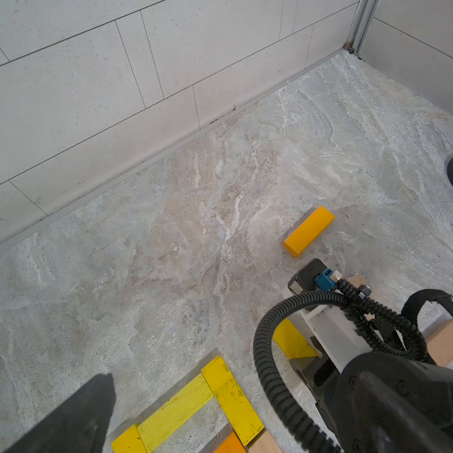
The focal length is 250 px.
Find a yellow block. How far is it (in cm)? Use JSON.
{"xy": [321, 218], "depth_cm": 39.7}
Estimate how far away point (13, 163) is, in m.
0.360
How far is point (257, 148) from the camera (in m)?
0.481
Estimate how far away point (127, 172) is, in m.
0.460
